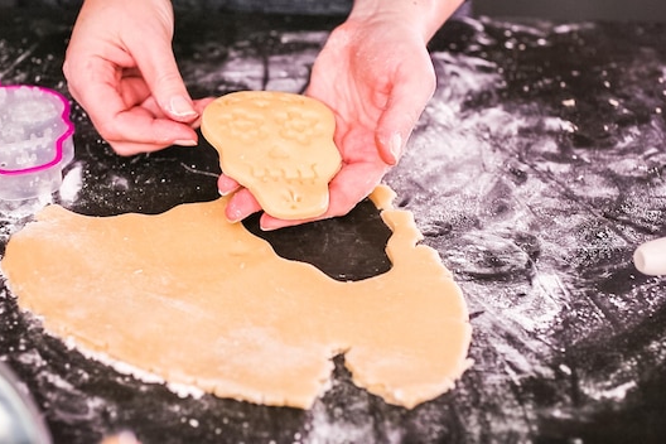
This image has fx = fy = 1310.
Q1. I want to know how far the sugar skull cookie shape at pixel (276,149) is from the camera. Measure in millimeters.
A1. 840 millimeters, roughly.

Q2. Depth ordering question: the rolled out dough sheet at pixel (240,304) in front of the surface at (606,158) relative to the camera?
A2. Yes

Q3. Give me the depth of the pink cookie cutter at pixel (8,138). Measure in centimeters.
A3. Roughly 85.9 centimeters.

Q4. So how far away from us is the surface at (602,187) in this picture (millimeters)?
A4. The depth is 901 millimeters.

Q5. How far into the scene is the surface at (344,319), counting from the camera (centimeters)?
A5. I'd say 77.6 centimeters.

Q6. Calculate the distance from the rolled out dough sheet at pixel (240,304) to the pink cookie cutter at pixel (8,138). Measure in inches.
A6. Somewhere around 8.0 inches.

